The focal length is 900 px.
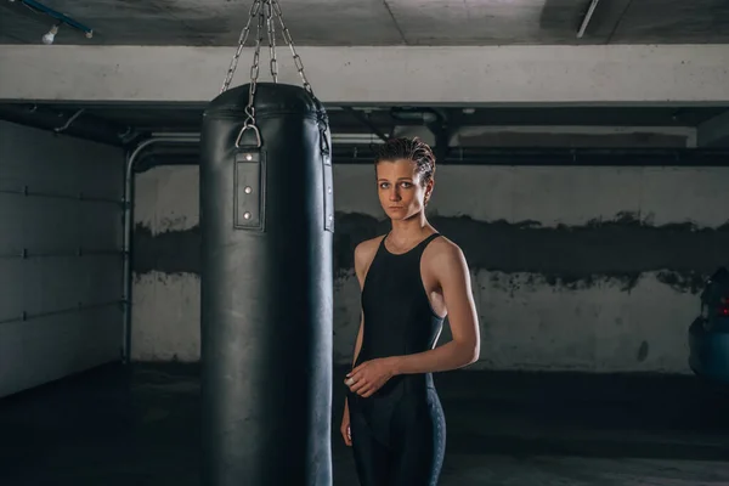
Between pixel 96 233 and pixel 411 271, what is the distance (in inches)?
283

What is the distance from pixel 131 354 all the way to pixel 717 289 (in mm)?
6233

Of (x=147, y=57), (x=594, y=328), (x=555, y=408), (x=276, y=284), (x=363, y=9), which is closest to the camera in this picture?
(x=276, y=284)

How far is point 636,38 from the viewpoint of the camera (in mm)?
5867

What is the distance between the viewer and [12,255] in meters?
7.80

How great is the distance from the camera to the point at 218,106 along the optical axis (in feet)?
9.78

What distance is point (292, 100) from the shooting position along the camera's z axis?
297cm

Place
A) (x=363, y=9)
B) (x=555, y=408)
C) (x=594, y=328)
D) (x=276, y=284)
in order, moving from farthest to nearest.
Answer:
(x=594, y=328), (x=555, y=408), (x=363, y=9), (x=276, y=284)

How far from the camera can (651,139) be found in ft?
31.4

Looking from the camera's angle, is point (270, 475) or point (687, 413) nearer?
point (270, 475)

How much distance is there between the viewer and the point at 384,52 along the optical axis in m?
6.19

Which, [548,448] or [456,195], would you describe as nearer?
[548,448]

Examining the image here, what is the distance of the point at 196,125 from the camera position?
32.1 ft

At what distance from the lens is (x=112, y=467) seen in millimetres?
5395

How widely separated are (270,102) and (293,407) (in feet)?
3.26

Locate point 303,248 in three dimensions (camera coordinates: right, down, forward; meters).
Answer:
(-0.20, 0.02, 2.94)

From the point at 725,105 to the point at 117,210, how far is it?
6.44 m

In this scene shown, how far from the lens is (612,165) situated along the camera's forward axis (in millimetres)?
9352

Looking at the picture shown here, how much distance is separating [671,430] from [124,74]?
4.71m

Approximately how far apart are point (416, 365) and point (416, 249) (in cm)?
37

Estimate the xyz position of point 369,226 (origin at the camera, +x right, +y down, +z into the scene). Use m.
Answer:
(0.06, -0.18, 9.83)

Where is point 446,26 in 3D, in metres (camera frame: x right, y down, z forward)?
(0.51, -1.35, 5.63)
